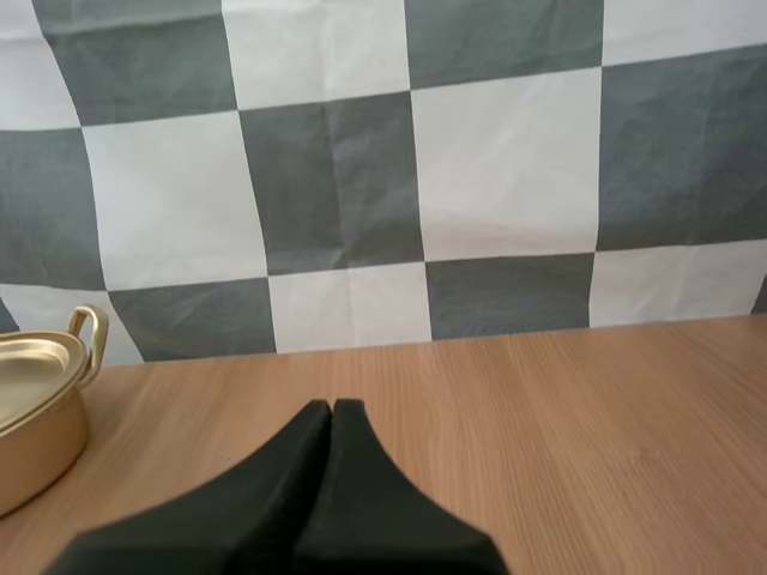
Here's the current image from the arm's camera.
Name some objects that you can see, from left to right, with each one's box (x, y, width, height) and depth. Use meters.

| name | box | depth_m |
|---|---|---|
| checkered cloth | [0, 0, 767, 363] | 0.434 |
| gold metal pot | [0, 305, 108, 211] | 0.306 |

